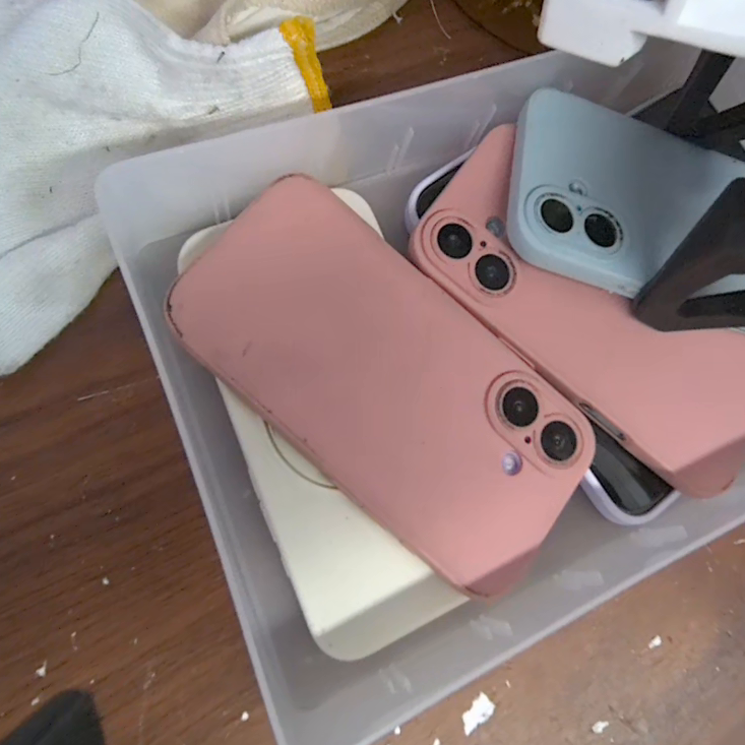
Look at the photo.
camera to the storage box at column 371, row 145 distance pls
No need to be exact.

The depth is 10 in.

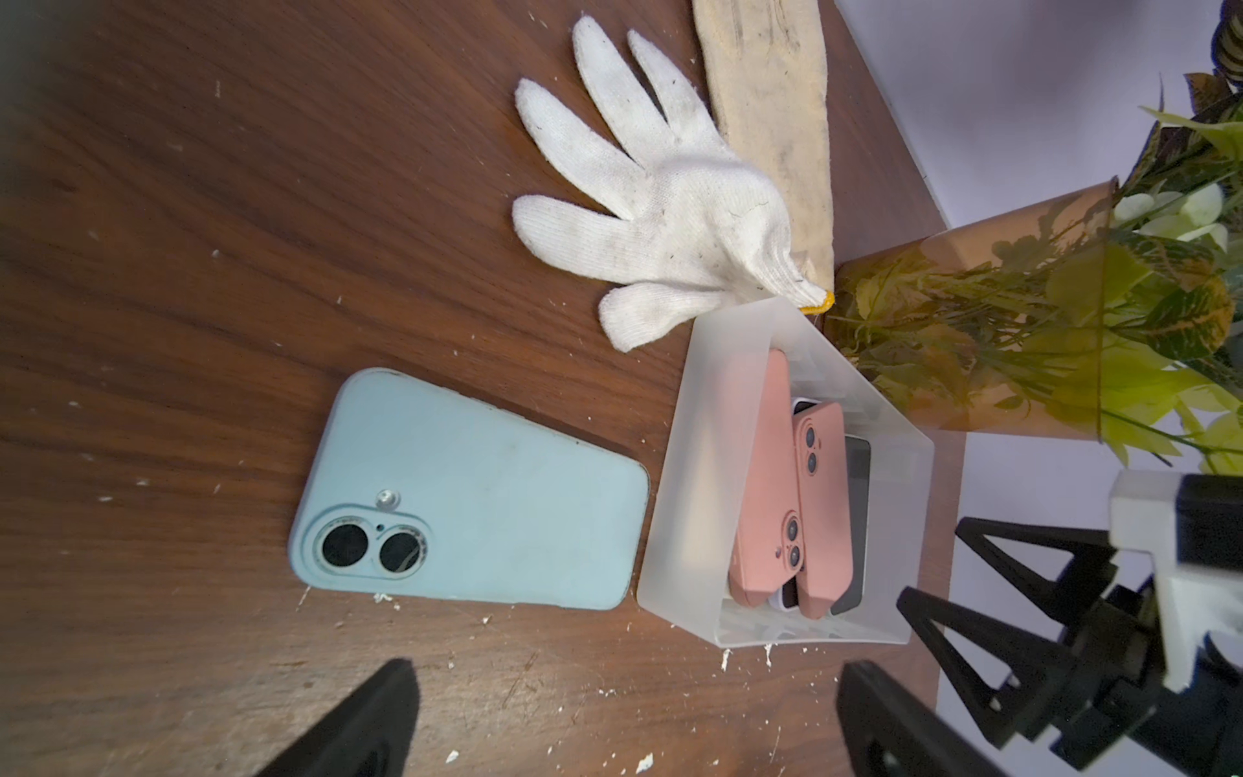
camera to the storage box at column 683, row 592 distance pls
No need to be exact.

The depth is 9 in.

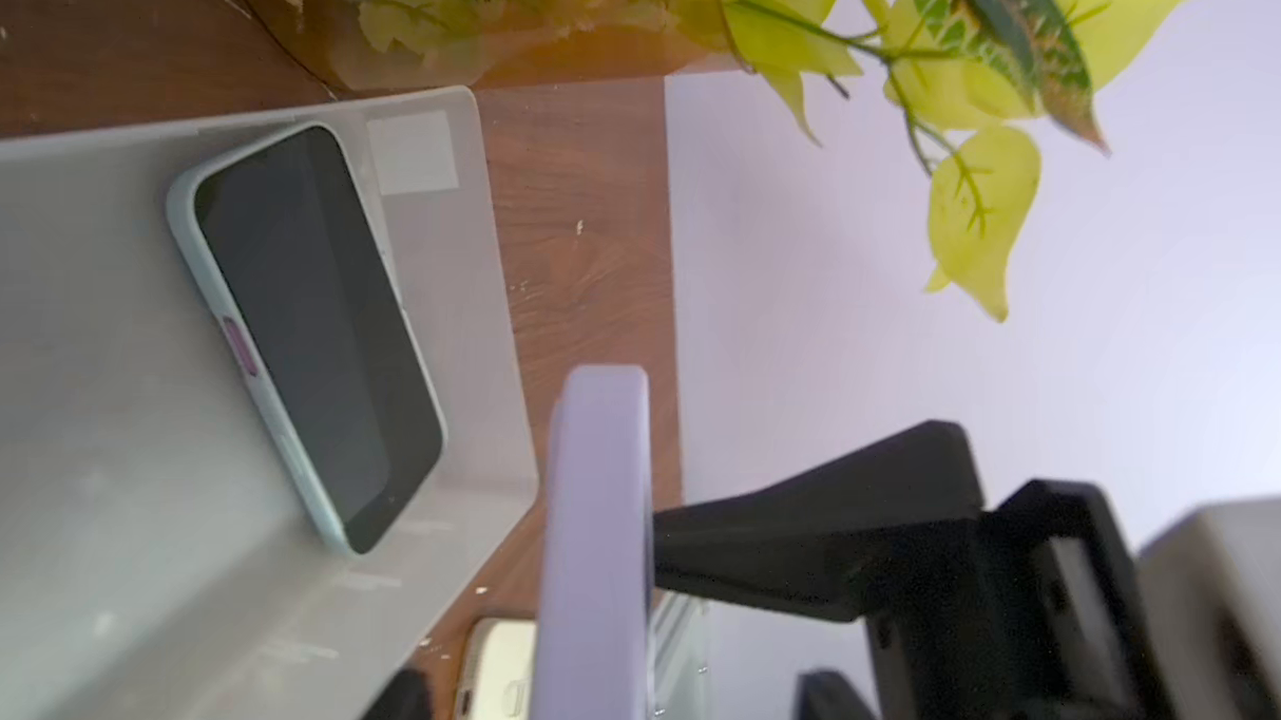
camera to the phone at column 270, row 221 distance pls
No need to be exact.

The depth is 10 in.

